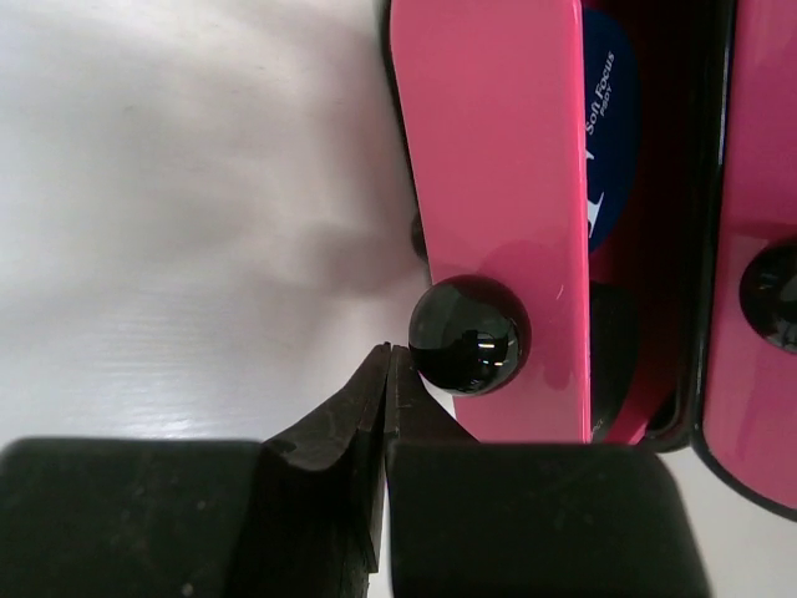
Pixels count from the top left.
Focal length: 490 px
need width of the small glossy black knob at x=468, y=324
a. 2cm
b. 3cm

b

